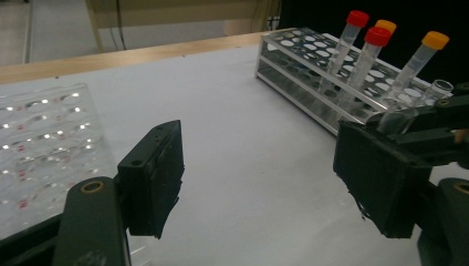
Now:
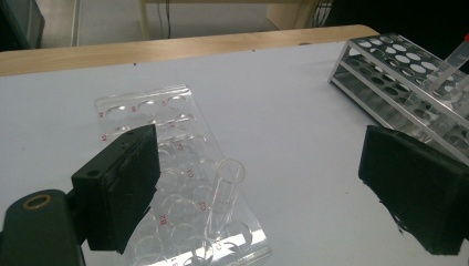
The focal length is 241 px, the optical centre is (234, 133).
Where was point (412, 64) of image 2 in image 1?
[317, 50]
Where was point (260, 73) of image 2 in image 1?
[188, 75]
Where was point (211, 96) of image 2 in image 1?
[135, 100]
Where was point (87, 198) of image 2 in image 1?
on the gripper
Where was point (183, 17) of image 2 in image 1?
[141, 40]
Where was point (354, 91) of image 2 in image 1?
[276, 82]
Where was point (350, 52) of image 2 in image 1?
[268, 47]
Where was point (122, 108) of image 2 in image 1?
[9, 108]
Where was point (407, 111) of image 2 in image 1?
[318, 93]
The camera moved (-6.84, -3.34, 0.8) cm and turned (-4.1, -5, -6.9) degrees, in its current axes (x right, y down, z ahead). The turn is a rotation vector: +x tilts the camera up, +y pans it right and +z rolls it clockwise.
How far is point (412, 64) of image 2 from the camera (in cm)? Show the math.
Match in image 1: (317, 50)
Lens distortion: small
Without the rotation = (317, 50) rotated by (4.1, 5, 6.9) degrees = (355, 39)
Disparity in x = 355 − 412 = -57 px
Pixels from centre = 355 − 234 = 121 px
Depth = (focal length × move right − pixels from centre × move ahead) ÷ disparity = (241 × (-6.84) − 121 × 0.8) ÷ (-57) = (-1648.44 − 96.8) ÷ (-57) = -1745.24 ÷ (-57) = 30.6 cm
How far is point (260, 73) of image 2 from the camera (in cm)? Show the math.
Match in image 1: (188, 75)
Lens distortion: small
Without the rotation = (188, 75) rotated by (4.1, 5, 6.9) degrees = (217, 53)
Disparity in x = 217 − 260 = -43 px
Pixels from centre = 217 − 234 = -17 px
Depth = (focal length × move right − pixels from centre × move ahead) ÷ disparity = (241 × (-6.84) − (-17) × 0.8) ÷ (-43) = (-1648.44 − (-13.6)) ÷ (-43) = -1634.84 ÷ (-43) = 38.0 cm
